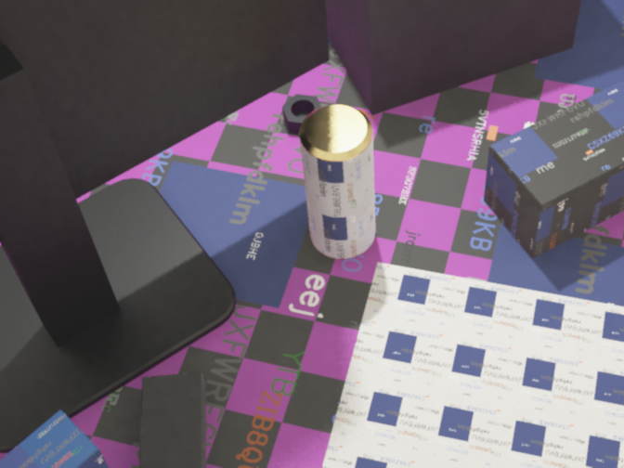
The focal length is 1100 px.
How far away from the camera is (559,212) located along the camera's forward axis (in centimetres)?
83.3

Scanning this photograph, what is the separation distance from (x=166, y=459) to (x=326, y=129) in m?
0.258

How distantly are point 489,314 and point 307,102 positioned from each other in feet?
0.839

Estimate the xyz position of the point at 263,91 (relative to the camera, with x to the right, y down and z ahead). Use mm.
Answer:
(-36, -107, 820)

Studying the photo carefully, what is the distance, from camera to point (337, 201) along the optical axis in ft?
2.667

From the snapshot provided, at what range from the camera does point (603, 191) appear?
0.846 metres

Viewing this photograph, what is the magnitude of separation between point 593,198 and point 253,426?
0.315 meters

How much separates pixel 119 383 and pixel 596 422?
35.2 centimetres

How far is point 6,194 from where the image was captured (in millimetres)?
696

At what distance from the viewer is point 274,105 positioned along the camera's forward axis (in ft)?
3.220

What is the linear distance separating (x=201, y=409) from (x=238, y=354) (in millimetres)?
63

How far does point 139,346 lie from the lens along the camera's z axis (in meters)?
0.836

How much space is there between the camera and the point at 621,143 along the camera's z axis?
2.756 feet

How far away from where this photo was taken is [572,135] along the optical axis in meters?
0.848

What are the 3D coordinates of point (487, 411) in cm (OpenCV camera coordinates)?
(12.9, 13.0, 79.7)

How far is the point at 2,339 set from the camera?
84.8cm

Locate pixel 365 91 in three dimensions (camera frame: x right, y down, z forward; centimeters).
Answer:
(4.7, -12.5, 96.1)
